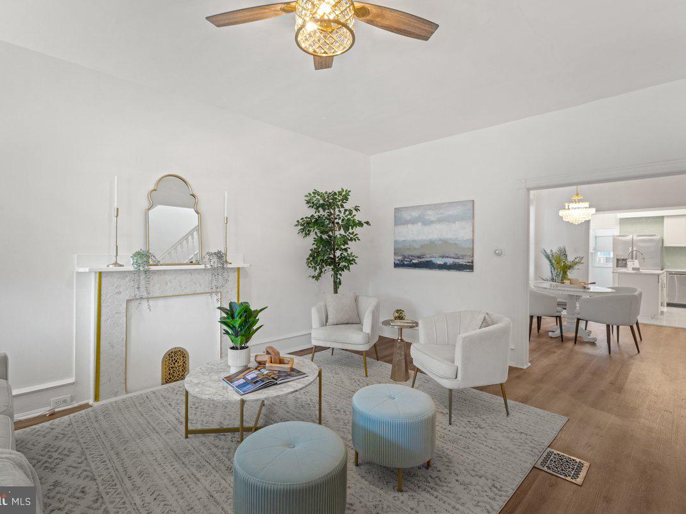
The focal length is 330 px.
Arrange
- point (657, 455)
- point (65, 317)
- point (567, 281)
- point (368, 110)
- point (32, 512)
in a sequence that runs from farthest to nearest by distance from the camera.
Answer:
1. point (567, 281)
2. point (368, 110)
3. point (65, 317)
4. point (657, 455)
5. point (32, 512)

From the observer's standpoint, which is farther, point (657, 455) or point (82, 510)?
point (657, 455)

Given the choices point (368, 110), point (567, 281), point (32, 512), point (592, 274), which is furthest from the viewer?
point (592, 274)

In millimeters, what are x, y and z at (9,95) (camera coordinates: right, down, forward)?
(-2603, -1263, 2530)

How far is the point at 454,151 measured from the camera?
4461 millimetres

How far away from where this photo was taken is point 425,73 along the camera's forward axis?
2887 millimetres

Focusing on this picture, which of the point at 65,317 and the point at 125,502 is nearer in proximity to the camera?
the point at 125,502

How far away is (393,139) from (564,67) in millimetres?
2218

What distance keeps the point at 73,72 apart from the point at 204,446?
3.25 meters

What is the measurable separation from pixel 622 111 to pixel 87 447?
5.34 metres

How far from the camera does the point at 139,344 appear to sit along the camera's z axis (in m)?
3.09

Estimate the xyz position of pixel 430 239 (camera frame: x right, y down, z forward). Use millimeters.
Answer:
(1254, -254, 4754)

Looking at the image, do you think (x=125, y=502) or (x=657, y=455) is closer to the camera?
(x=125, y=502)

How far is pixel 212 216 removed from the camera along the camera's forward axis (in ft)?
12.0

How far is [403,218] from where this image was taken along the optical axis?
506cm

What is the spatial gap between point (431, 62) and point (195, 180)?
8.48 ft

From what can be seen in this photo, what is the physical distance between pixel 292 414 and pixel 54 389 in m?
2.02

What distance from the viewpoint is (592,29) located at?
2.31 metres

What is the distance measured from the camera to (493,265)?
413cm

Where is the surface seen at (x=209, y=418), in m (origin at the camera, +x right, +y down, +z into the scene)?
(-1.08, 1.31, 2.65)

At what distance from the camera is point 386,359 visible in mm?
4181

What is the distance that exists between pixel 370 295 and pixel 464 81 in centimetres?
345

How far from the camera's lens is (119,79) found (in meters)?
3.03
